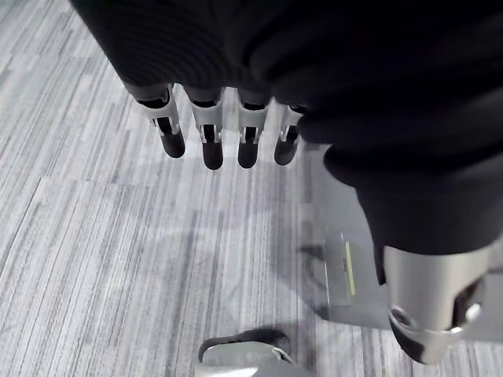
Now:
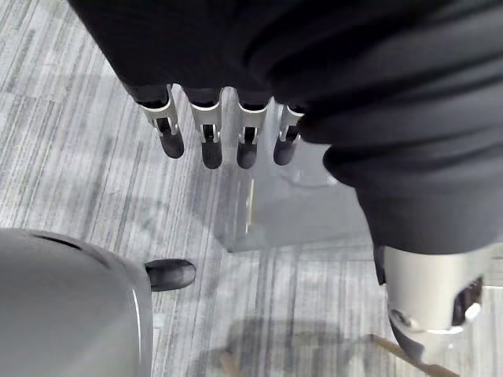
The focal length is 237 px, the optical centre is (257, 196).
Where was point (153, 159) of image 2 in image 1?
[234, 225]
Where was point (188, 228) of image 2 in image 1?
[275, 294]
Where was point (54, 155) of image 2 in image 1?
[151, 233]
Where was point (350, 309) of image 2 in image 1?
out of view
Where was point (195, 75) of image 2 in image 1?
on the gripper
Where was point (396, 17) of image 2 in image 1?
on the gripper
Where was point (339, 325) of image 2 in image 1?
out of view
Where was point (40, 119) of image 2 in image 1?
[139, 202]
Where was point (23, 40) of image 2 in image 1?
[122, 139]
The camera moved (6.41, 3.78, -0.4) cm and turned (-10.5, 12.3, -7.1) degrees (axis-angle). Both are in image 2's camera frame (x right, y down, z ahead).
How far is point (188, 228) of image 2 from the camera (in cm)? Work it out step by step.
In image 1: (275, 294)
Lens distortion: small
With the camera's turn undone = (275, 294) rotated by (10.5, -12.3, 7.1) degrees = (215, 245)
Shift in x = 215 − 188 = 27 px
Pixels from centre = 215 − 257 = -42 px
Depth = (focal length × move right − pixels from centre × move ahead) ÷ shift = (237 × 6.41 − (-42) × (-0.4)) ÷ 27 = (1519.17 − 16.8) ÷ 27 = 1502.37 ÷ 27 = 55.6 cm
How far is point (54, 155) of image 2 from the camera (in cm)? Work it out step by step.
In image 1: (151, 233)
Lens distortion: small
With the camera's turn undone = (151, 233) rotated by (10.5, -12.3, 7.1) degrees = (82, 173)
Shift in x = 82 − 54 = 28 px
Pixels from centre = 82 − 257 = -175 px
Depth = (focal length × move right − pixels from centre × move ahead) ÷ shift = (237 × 6.41 − (-175) × (-0.4)) ÷ 28 = (1519.17 − 70) ÷ 28 = 1449.17 ÷ 28 = 51.8 cm
